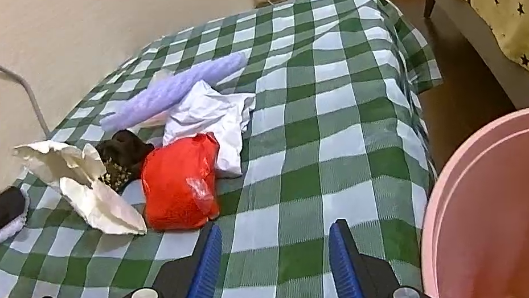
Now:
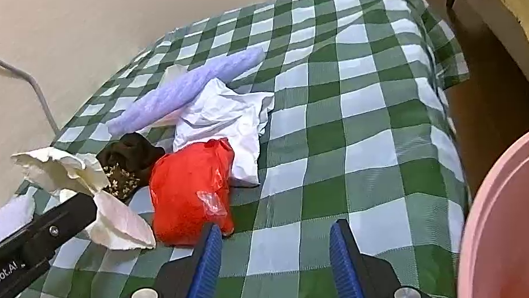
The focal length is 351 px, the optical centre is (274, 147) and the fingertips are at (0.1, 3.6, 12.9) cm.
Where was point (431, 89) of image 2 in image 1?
[400, 89]
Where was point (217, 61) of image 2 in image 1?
[203, 65]
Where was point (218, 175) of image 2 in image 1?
[205, 164]
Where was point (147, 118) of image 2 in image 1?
[139, 114]
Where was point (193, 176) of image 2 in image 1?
[184, 164]
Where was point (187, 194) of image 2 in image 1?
[177, 181]
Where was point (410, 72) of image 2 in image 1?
[379, 73]
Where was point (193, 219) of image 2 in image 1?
[183, 205]
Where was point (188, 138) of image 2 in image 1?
[176, 134]
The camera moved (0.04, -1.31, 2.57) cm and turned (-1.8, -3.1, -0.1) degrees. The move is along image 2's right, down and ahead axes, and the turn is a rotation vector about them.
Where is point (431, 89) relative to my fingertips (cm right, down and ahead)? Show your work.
Same point in image 1: (400, 89)
Lens distortion: too large to triangulate
Depth ≈ 24.7 cm
Right of the camera ≈ 12.1 cm
Down from the camera ≈ -4.4 cm
From the fingertips = (right, down, depth) - fingertips = (12.1, -4.4, 24.7) - (0.1, 3.6, 12.9) = (12.0, -8.0, 11.8) cm
Between the fingers? no
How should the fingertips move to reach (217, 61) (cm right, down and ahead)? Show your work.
Same point in image 1: (203, 65)
Lens distortion: small
Corrected for the turn = (203, 65) rotated by (1.8, 3.1, 0.1) degrees = (222, 54)
Disparity in y = 54 - 61 = -7 px, too small to triangulate
Depth ≈ 29.7 cm
Right of the camera ≈ -5.0 cm
Down from the camera ≈ -7.5 cm
From the fingertips = (right, down, depth) - fingertips = (-5.0, -7.5, 29.7) - (0.1, 3.6, 12.9) = (-5.1, -11.1, 16.8) cm
Between the fingers? no
